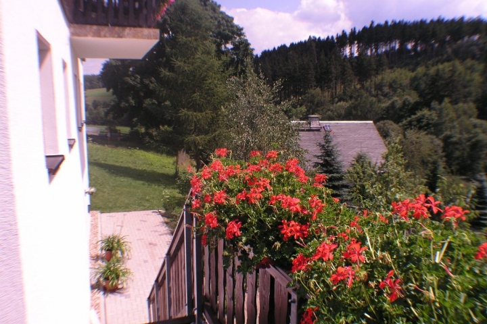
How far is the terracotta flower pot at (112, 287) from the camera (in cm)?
686.7
